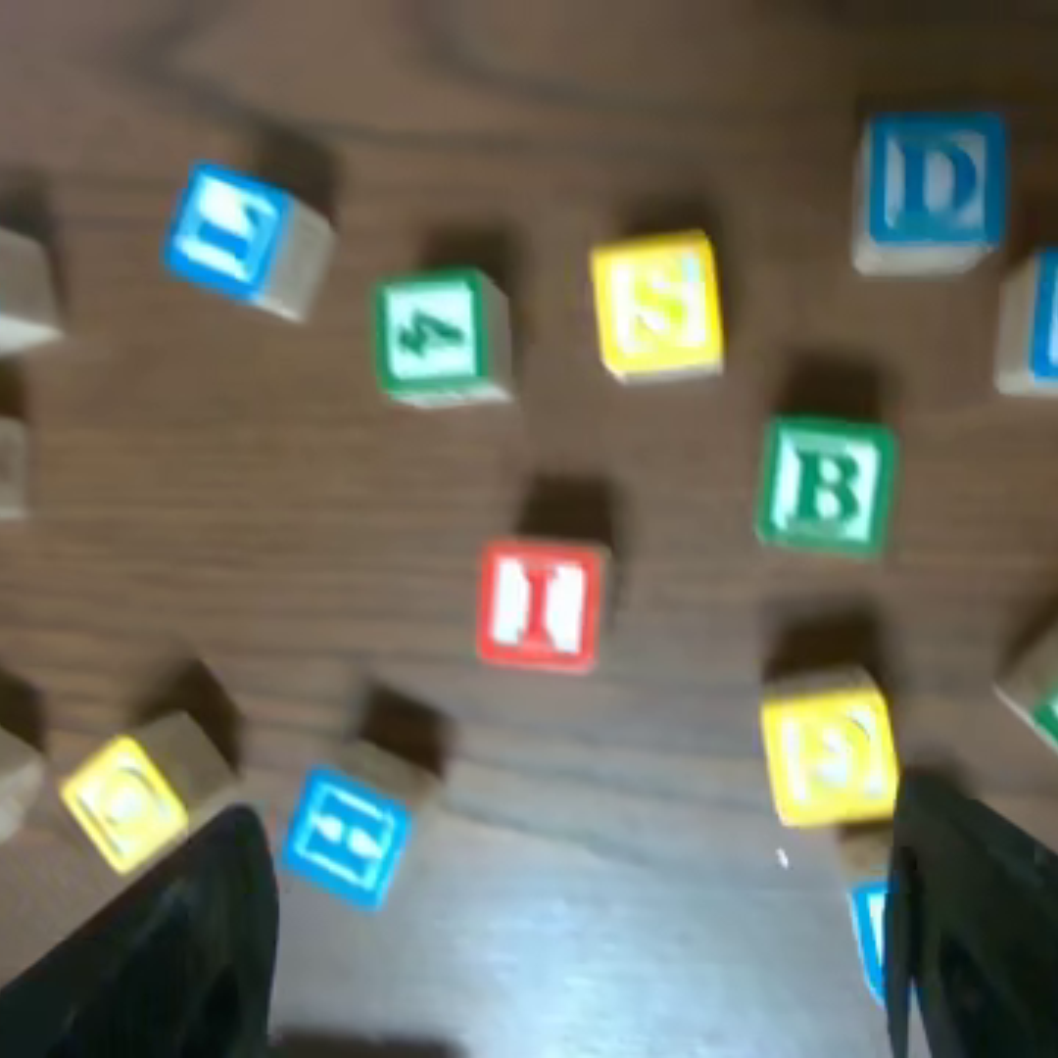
how wide would u say the yellow cube at column 653, row 274 is
Answer: ~31mm
